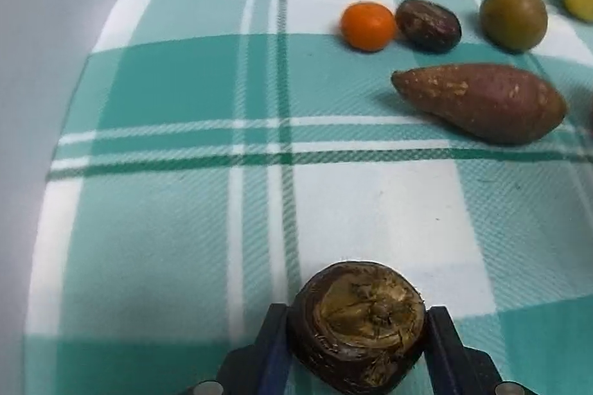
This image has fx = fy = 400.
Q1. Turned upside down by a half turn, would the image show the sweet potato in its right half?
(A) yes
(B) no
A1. B

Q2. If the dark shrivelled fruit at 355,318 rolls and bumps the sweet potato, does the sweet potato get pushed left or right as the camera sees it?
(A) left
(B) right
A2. B

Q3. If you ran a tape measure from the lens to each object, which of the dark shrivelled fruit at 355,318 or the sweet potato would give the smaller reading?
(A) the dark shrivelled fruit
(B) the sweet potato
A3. A

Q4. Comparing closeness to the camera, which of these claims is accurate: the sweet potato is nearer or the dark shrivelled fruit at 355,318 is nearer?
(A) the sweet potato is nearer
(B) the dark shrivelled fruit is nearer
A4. B

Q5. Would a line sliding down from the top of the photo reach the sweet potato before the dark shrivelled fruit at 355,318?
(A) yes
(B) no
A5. A

